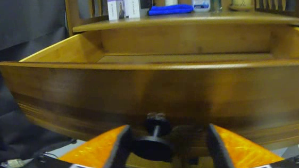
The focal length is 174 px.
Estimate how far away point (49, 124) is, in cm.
20.4
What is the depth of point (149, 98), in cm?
15.3
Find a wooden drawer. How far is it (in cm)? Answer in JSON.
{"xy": [192, 95], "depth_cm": 14.6}
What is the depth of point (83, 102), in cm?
17.0
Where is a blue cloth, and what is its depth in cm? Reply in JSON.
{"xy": [170, 10], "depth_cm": 50.3}
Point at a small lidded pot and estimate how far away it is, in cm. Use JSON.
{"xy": [241, 0], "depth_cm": 51.3}
